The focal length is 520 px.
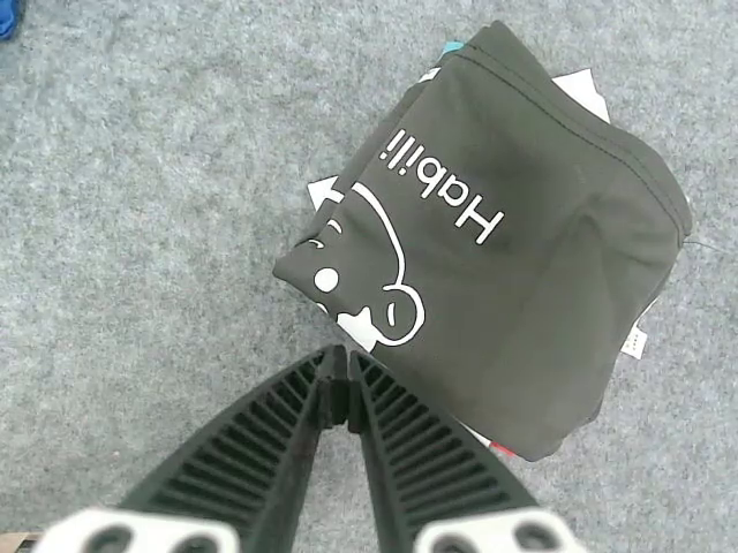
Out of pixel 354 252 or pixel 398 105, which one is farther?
pixel 398 105

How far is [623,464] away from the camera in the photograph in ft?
1.169

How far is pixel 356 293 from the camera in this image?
23.5cm

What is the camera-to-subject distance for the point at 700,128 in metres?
0.361

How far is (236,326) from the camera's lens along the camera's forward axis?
28.5cm

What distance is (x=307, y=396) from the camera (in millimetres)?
116

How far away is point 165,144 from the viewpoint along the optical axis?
0.891ft

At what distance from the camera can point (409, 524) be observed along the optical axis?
80 mm

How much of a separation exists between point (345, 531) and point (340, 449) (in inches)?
1.87

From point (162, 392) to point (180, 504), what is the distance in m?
0.214

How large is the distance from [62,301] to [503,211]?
224mm

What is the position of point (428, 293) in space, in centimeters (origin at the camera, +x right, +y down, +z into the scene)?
(2.2, 0.8, 24.2)

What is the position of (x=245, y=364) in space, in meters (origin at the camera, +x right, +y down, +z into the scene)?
(-0.075, 0.048, 0.287)

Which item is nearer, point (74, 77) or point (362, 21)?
point (74, 77)

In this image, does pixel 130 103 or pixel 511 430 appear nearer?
pixel 511 430

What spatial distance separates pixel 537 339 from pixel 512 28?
0.199 m

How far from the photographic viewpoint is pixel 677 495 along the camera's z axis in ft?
1.210

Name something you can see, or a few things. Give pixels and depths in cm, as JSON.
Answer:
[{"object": "dark shirt", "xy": [529, 265], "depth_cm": 24.9}]
